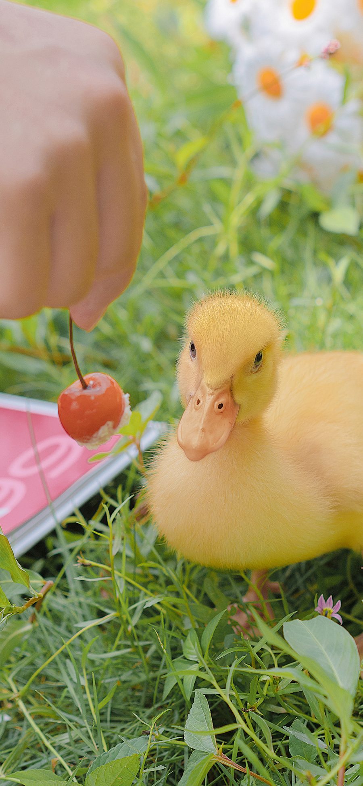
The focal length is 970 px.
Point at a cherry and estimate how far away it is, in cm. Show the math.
Pixel: (92, 406)
Edge pixels: (71, 318), (101, 444)
Span in pixels = sqrt((101 - 71)**2 + (444 - 318)**2) = 130 px
Physical span ~ 4.3 cm
Distance = focal length * physical span / span in pixels = 970 * 4.3 / 130 = 32.1 cm
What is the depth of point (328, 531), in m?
0.345
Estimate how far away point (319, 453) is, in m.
0.357
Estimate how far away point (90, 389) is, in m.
0.323
